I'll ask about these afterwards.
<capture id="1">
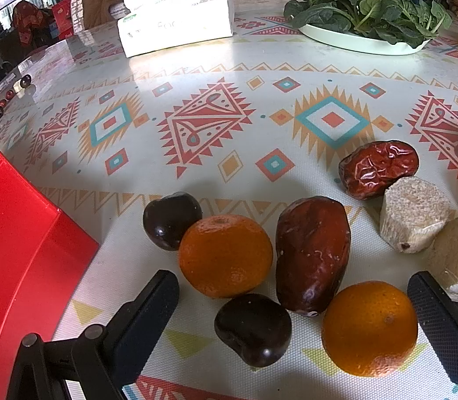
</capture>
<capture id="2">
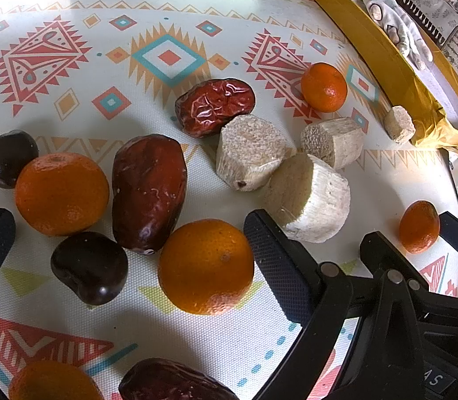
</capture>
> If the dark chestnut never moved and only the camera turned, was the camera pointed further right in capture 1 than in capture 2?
no
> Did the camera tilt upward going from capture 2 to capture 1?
yes
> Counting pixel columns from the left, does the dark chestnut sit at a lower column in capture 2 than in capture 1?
yes
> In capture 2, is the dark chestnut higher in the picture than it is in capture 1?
yes
